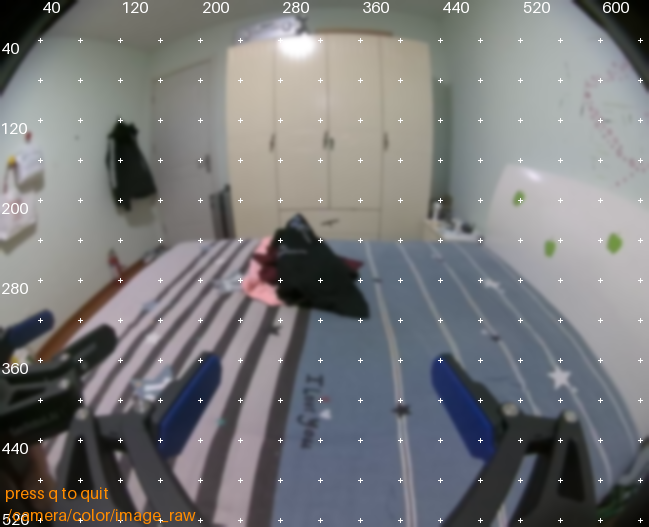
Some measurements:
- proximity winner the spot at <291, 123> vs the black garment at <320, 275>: the black garment at <320, 275>
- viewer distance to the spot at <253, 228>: 2.00m
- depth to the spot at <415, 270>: 1.06m
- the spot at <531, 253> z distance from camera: 0.95m
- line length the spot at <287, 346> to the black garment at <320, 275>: 0.29m
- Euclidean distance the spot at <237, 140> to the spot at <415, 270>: 1.65m
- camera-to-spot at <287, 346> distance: 0.65m
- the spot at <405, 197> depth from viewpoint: 1.86m
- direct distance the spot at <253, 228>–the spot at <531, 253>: 1.98m
